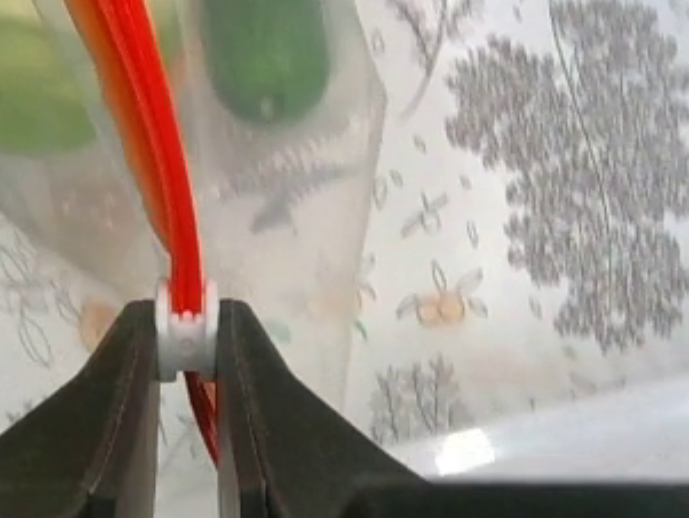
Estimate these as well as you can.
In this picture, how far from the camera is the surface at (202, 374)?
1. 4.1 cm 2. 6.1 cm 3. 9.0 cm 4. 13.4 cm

4

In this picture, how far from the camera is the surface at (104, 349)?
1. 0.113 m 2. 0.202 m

1

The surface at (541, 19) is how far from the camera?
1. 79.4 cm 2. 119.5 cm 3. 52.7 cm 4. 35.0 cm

4

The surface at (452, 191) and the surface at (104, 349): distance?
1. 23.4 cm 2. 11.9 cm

1

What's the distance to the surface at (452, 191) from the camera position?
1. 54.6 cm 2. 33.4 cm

2

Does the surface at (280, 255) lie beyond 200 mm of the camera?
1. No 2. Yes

2

